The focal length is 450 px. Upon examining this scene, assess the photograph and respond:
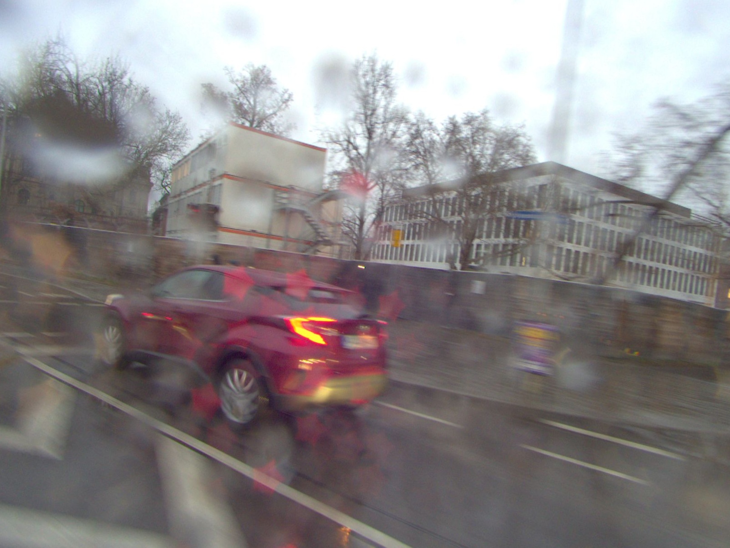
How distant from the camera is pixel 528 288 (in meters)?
14.9

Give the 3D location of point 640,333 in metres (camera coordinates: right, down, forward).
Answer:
(8.72, 1.82, 14.17)

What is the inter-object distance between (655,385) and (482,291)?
6414mm

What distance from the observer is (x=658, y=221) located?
14186 mm

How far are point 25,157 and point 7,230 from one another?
2.80ft

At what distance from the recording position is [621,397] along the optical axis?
337 inches

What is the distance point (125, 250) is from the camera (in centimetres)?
1886

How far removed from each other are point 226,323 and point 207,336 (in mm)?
275

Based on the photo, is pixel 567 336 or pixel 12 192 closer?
pixel 12 192

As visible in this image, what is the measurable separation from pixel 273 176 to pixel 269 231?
3.04m

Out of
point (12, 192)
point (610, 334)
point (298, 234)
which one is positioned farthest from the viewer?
point (298, 234)

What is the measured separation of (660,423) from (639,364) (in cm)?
769

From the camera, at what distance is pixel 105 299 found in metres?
5.83

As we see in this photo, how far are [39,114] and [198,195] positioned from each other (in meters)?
25.9

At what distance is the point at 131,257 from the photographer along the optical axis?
1852cm

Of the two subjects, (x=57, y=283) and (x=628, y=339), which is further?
(x=628, y=339)

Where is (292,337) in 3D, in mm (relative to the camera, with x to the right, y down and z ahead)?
(-650, 544, 4022)

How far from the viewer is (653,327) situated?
14531 mm

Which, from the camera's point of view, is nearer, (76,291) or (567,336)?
(76,291)

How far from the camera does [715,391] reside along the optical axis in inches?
425

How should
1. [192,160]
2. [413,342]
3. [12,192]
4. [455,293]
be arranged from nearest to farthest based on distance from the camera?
[12,192], [413,342], [455,293], [192,160]

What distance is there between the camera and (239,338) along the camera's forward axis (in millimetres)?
4352

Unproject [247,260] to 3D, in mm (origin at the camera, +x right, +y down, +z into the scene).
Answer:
(-4807, -535, 18434)
